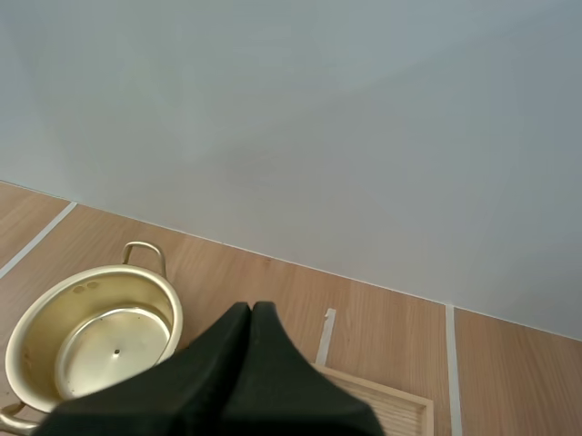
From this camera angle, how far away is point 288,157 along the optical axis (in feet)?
1.295

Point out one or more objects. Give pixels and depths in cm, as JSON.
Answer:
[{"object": "pot", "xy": [74, 345], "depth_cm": 41.2}, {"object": "tray", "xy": [400, 405], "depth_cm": 39.6}]

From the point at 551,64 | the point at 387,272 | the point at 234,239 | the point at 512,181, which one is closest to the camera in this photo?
the point at 551,64

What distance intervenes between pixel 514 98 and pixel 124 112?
15.83 inches

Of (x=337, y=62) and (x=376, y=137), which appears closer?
(x=337, y=62)

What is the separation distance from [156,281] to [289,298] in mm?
180

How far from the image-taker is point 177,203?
51.0cm

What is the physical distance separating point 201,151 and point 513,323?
0.486 metres

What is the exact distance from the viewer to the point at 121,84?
384 millimetres

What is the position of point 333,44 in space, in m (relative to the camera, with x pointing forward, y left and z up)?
(0.294, -0.034, 0.149)

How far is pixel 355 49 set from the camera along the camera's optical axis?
0.958 ft

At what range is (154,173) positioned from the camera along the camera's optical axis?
47.8cm

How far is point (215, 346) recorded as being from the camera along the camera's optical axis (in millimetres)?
81

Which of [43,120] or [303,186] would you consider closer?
[303,186]

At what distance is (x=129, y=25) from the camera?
1.089ft

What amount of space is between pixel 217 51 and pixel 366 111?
0.491 ft

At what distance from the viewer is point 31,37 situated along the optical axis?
0.373m

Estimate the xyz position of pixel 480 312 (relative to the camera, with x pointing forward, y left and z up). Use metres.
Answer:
(0.499, -0.267, -0.129)
